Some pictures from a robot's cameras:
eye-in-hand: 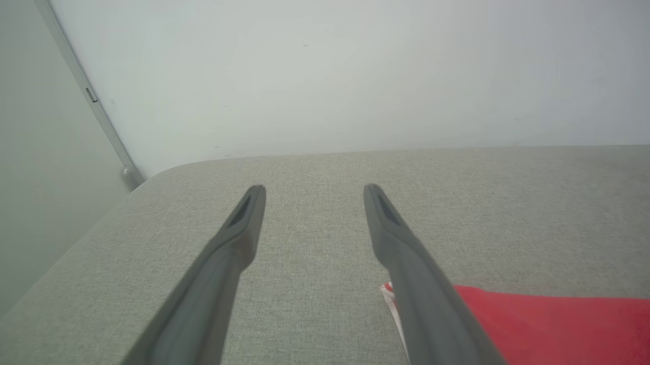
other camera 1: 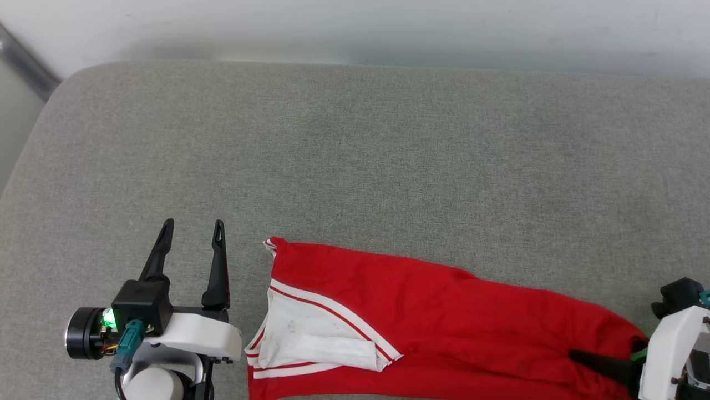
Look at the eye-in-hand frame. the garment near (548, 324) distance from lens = 0.175 meters.
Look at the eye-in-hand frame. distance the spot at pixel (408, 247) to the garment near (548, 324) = 0.196 meters.
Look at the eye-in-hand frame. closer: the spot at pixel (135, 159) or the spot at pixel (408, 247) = The spot at pixel (408, 247).
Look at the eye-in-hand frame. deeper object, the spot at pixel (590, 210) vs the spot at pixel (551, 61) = The spot at pixel (551, 61).
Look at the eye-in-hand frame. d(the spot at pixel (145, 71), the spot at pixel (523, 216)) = 0.784 meters.
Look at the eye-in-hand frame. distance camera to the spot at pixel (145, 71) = 0.586 meters.
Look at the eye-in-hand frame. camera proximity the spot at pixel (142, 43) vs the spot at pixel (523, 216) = The spot at pixel (523, 216).
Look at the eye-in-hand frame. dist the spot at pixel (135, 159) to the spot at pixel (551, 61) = 1.101 meters.
